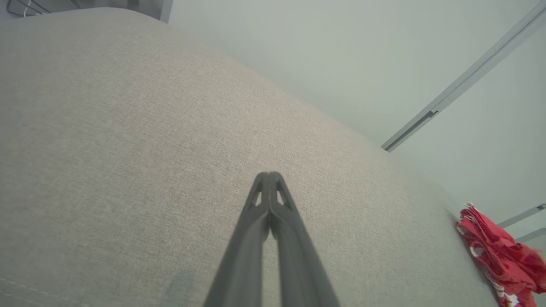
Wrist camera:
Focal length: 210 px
**Question:** How far is the point at (507,178) from where the picture was taken? Measure in inches.
**Answer:** 37.2 inches

**Question:** Which object lies further away from the lens, the point at (425,123) or the point at (130,128)?
**Answer:** the point at (425,123)

**Question:** depth from camera for the point at (47,85)
Measure in inches.
**Answer:** 7.5 inches

**Question:** Tell me: the point at (279,41) or the point at (302,195), which is nearer the camera?
**Answer:** the point at (302,195)

**Question:** For the log: distance between the point at (425,123) and the point at (130,128)? Measure in inches.
**Answer:** 39.7 inches

**Question:** Please tell me the depth of the point at (140,64) as seen from the camera. Measure in inches.
**Answer:** 10.8 inches

